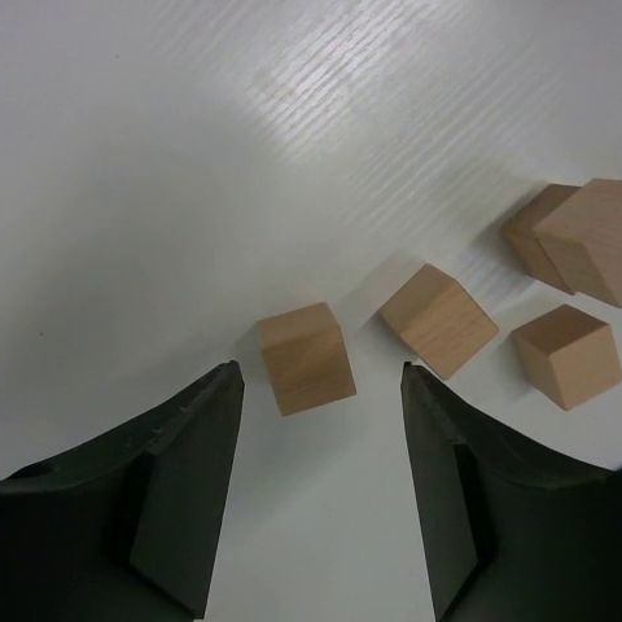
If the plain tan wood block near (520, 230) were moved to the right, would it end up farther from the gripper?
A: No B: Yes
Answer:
B
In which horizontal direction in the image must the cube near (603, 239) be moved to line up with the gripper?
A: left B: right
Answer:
A
